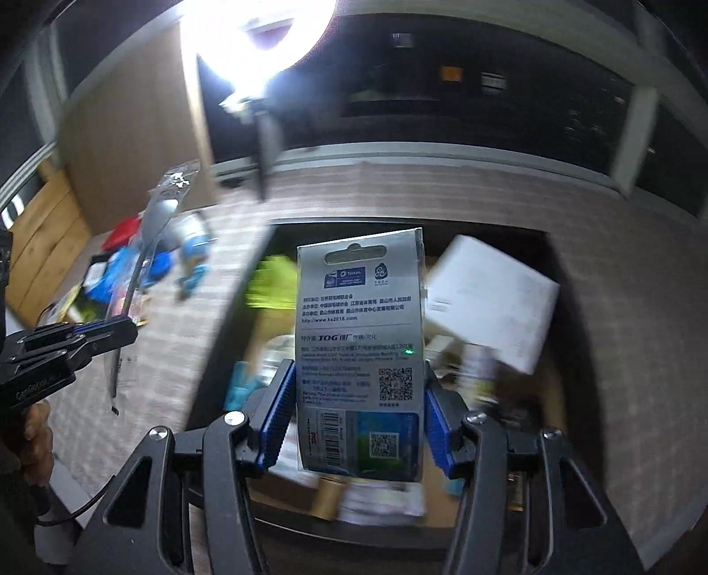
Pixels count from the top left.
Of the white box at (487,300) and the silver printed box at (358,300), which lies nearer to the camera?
the silver printed box
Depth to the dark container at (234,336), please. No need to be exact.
0.25 meters
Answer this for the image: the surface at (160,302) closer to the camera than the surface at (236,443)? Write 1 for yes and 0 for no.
0
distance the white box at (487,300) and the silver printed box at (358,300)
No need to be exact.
0.17 meters
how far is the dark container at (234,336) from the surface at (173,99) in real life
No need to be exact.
0.46 meters
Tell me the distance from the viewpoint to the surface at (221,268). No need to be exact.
0.36 meters
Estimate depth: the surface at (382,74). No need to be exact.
0.39 meters
